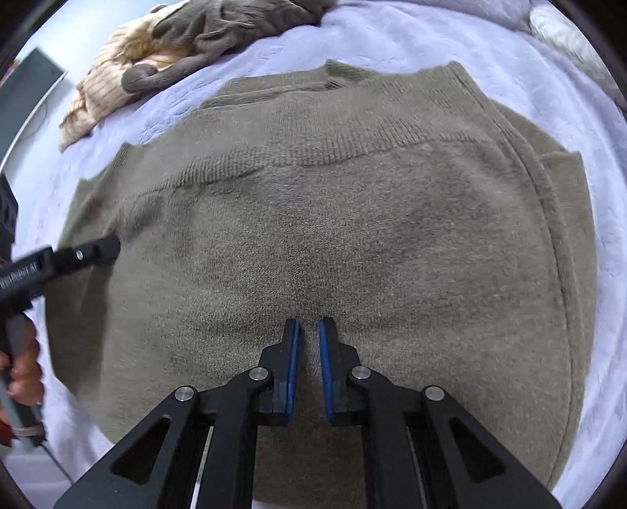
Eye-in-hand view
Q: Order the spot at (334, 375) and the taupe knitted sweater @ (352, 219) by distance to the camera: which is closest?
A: the spot at (334, 375)
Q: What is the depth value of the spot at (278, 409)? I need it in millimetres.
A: 65 millimetres
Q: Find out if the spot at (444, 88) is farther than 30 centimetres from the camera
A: no
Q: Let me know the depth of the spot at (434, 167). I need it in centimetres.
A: 11 centimetres
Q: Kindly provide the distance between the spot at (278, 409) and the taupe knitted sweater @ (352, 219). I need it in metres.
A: 0.09 metres
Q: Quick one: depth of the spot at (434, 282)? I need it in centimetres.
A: 10 centimetres
